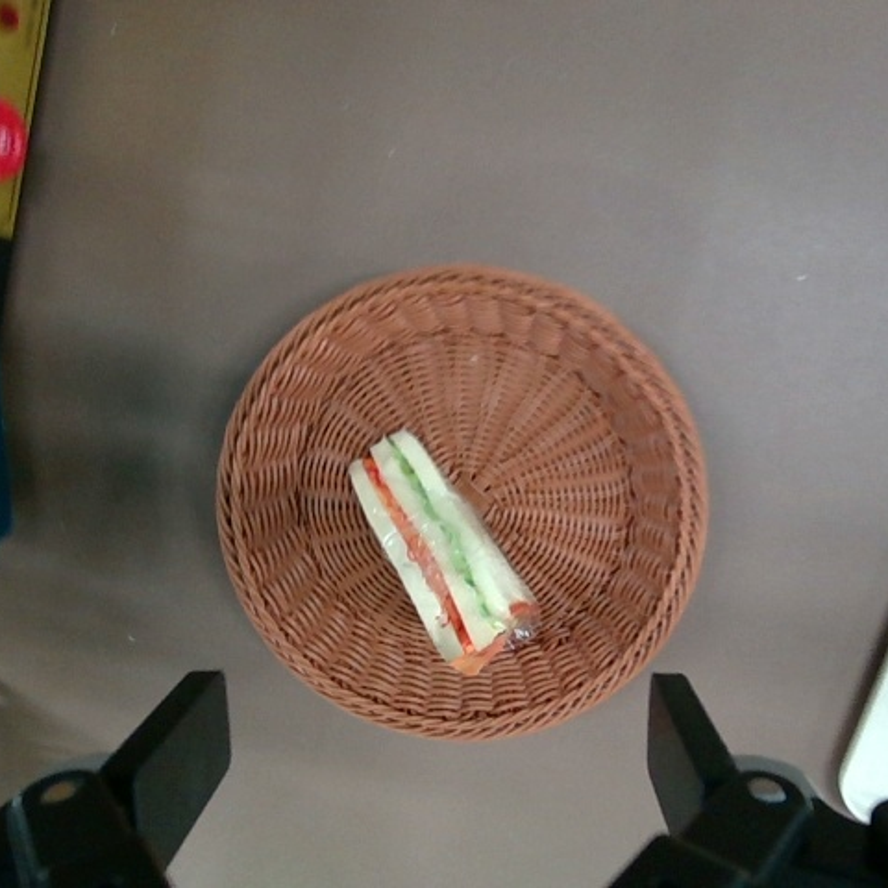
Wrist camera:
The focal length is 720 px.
wrist view, how much up or down to line the jaws with the basket @ [552, 417]? Give it in centimeters. Answer in JSON. Use signs: + is up.
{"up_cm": 2.7}
How deep is the basket @ [552, 417] relative to the fingertips, in the gripper's pointing direction? Give it in centimeters. Answer in JSON.
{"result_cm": 29.7}
how far left-right is the basket @ [552, 417] relative to the hand
Give it in centimeters. Answer in JSON. Positive means left.
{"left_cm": -4.8}
